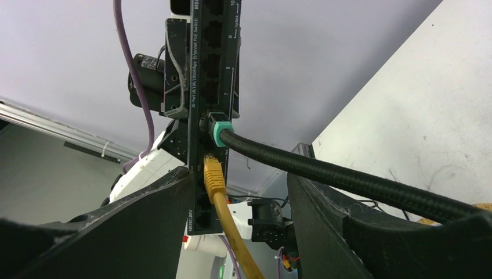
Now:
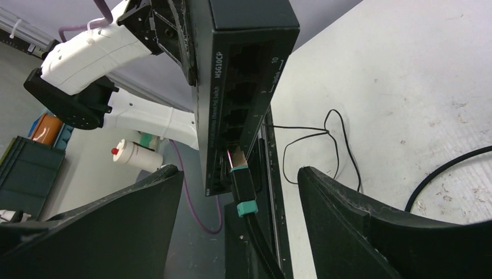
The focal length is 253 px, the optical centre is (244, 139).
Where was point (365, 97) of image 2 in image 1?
[417, 158]
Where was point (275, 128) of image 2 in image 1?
hidden
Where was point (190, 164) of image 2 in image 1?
[253, 247]
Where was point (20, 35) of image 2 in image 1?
[108, 154]
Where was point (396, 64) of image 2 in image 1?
[444, 116]
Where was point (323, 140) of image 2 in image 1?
hidden
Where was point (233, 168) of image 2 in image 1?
moved
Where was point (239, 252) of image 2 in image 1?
out of view
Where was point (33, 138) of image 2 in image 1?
hidden
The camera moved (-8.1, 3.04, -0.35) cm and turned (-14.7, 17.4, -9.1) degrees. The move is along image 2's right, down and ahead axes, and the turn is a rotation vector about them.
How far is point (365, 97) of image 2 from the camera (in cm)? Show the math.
Match in image 1: (417, 158)
Lens distortion: small
With the camera's turn undone = (417, 158) rotated by (14.7, -17.4, 9.1) degrees = (322, 112)
Disparity in x = 322 - 365 = -43 px
Pixels from centre = 322 - 244 = 78 px
Depth = (focal length * move right - pixels from centre * move ahead) / disparity = (253 * (-8.1) - 78 * (-0.35)) / (-43) = (-2049.3 - (-27.3)) / (-43) = -2022 / (-43) = 47.0 cm
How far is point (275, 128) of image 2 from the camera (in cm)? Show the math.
Match in image 1: hidden, so can't triangulate
Depth by eye ≈ 61.6 cm
